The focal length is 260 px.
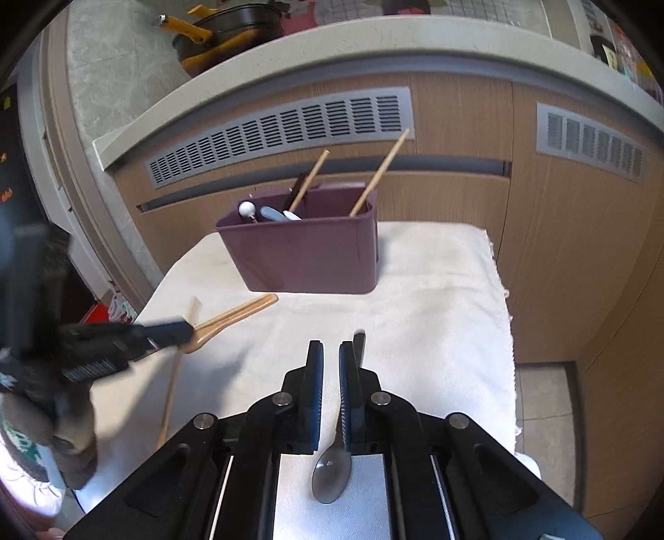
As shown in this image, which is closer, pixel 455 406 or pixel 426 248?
pixel 455 406

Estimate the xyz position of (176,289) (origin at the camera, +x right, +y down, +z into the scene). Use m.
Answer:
(-0.273, 0.013, 0.392)

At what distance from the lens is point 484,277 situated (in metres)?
0.266

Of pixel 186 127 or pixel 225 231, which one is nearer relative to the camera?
pixel 225 231

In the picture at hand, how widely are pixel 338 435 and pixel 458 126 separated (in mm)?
393

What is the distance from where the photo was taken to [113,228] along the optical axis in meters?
0.538

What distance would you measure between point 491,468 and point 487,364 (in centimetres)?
17.6

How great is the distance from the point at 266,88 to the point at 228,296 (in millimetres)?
328

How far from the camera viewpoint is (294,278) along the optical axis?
307 mm

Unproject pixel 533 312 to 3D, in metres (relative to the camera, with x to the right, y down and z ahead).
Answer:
(0.453, 0.069, 0.438)

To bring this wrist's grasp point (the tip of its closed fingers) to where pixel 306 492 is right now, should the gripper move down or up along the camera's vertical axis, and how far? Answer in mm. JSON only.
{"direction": "down", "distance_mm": 127}

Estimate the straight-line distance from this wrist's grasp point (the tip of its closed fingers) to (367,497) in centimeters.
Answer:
12.6

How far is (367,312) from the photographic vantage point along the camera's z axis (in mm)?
280

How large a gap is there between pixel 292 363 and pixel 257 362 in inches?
1.60

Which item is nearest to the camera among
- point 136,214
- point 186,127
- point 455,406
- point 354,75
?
point 455,406

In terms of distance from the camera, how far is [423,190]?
36.0cm

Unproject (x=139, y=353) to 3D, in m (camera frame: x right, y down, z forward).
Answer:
(-0.131, 0.049, 0.134)

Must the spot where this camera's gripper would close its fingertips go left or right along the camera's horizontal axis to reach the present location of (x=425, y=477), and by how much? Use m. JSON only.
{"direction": "right", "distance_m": 0.022}

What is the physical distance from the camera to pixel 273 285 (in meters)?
0.326

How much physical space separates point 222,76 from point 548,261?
0.652 m

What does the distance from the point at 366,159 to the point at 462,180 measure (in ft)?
0.498

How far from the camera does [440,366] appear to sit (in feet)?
0.665

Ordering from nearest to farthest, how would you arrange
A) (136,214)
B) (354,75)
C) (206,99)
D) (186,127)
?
(354,75) < (206,99) < (186,127) < (136,214)

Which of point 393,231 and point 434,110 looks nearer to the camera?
point 434,110

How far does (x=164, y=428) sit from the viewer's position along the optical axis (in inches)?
7.87

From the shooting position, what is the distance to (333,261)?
277 millimetres

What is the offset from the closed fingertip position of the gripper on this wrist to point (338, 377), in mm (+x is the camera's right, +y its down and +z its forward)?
(6, 52, 97)
